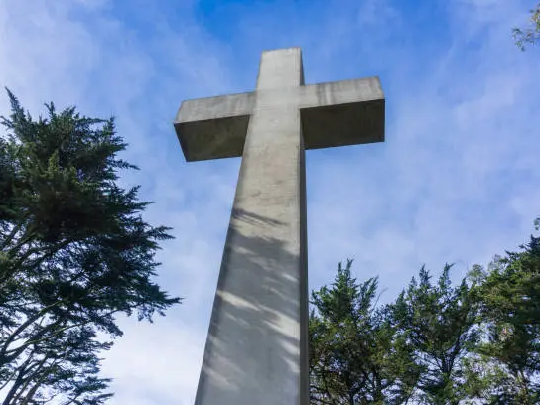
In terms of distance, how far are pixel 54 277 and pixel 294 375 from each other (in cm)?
1106

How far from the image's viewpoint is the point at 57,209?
951 centimetres

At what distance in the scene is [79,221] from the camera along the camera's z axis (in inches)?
393

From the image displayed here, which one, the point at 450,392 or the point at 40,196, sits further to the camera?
the point at 450,392

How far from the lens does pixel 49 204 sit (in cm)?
934

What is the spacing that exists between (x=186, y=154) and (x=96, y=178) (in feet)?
26.6

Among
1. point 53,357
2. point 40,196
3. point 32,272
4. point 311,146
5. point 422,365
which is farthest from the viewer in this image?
point 422,365

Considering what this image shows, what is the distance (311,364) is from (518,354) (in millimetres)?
8054

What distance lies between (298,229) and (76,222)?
8.52m

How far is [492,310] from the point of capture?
58.2ft

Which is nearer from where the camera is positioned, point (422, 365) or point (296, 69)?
point (296, 69)

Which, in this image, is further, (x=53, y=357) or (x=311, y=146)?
(x=53, y=357)

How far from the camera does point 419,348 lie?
17.7 meters

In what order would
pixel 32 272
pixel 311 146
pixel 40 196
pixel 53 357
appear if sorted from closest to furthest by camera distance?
pixel 311 146
pixel 40 196
pixel 32 272
pixel 53 357

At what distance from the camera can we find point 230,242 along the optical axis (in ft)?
10.9

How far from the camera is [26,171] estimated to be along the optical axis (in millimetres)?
9836

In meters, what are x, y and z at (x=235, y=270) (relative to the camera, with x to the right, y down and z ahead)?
(-0.28, 0.56, 3.16)

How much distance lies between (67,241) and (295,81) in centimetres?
861

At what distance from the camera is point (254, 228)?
132 inches

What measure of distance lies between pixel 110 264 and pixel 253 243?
932 centimetres

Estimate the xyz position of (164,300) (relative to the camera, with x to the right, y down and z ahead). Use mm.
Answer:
(-3312, 3059, 12048)

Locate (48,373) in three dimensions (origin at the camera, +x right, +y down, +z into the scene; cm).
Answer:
(-843, 650, 1463)

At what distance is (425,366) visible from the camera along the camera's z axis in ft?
55.0
